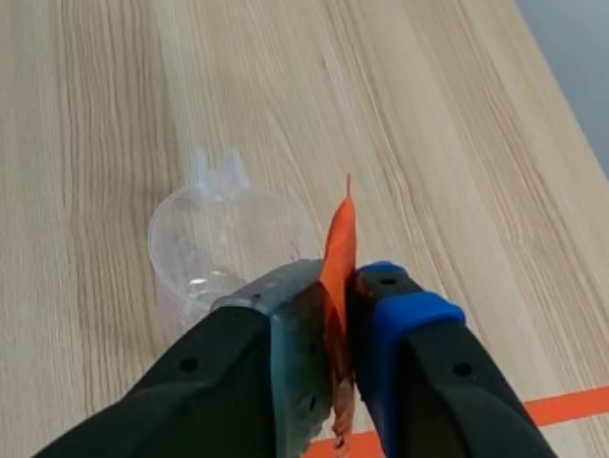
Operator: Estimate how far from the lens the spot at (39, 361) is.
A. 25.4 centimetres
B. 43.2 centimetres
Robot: B. 43.2 centimetres
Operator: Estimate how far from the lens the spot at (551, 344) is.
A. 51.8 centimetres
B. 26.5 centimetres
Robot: A. 51.8 centimetres
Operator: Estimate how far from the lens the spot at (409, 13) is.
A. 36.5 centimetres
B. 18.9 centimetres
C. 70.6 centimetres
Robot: C. 70.6 centimetres
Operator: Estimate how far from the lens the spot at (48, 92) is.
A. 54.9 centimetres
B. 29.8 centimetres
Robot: A. 54.9 centimetres
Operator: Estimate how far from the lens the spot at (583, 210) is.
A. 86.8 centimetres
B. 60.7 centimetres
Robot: B. 60.7 centimetres
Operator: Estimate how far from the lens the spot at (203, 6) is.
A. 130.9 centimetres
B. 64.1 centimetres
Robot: B. 64.1 centimetres
